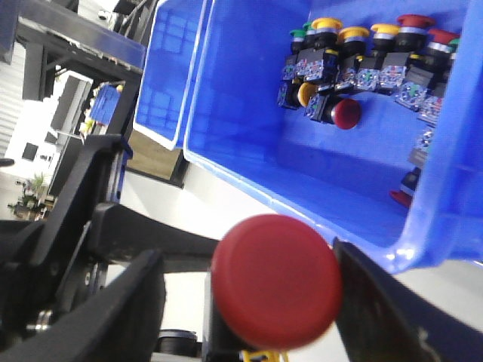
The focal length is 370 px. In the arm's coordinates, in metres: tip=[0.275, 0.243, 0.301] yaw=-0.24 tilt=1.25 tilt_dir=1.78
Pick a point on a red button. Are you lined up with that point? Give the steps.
Red button: at (277, 284)
Spot straight below the gripper: (248, 274)
Offset right in the image ≈ 0.015 m
Offset up in the image ≈ -0.009 m
Image right, in the arm's axes = (cos(yaw), sin(yaw)) = (cos(-0.24), sin(-0.24)) = (0.971, -0.238)
Image up, in the arm's axes = (-sin(yaw), cos(yaw)) = (0.238, 0.971)
Move = offset right × image right + offset up × image up = 0.015 × (0.971, -0.238) + (-0.009) × (0.238, 0.971) = (0.012, -0.012) m
New position = tip + move = (0.275, 0.243) + (0.012, -0.012) = (0.287, 0.231) m
Distance to move = √(0.012² + (-0.012)²) = 0.017 m
Lined up (within 0.02 m)? 0.017 < 0.02, so yes
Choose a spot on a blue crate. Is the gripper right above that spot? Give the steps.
Blue crate: at (324, 175)
Spot straight below the gripper: (248, 274)
Offset right in the image ≈ -0.171 m, after correcting for the viewing angle (in raw pixels, the point is right of the landing spot)
Offset up in the image ≈ 0.264 m
Image right, in the arm's axes = (cos(yaw), sin(yaw)) = (cos(-0.24), sin(-0.24)) = (0.971, -0.238)
Image up, in the arm's axes = (-sin(yaw), cos(yaw)) = (0.238, 0.971)
Move = offset right × image right + offset up × image up = -0.171 × (0.971, -0.238) + 0.264 × (0.238, 0.971) = (-0.103, 0.297) m
New position = tip + move = (0.275, 0.243) + (-0.103, 0.297) = (0.172, 0.540) m
Distance to move = √((-0.103)² + 0.297²) = 0.314 m
Lined up (within 0.02 m)? 0.314 ≥ 0.02, so no
